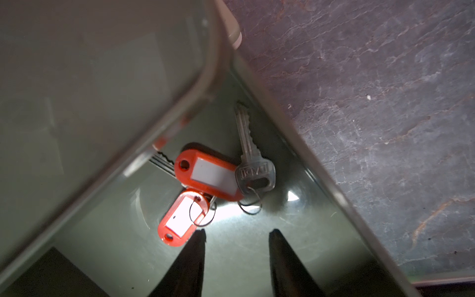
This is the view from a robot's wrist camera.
<question>After a quarter turn clockwise of the image, which of the glossy red plastic tag @ <181, 220> or the keys @ <208, 175> lies closer to the left edge?</question>
<answer>the glossy red plastic tag</answer>
<question>Looking from the bottom of the picture upward, is the glossy red plastic tag @ <181, 220> seen later than the keys @ <208, 175>?</question>
<answer>no</answer>
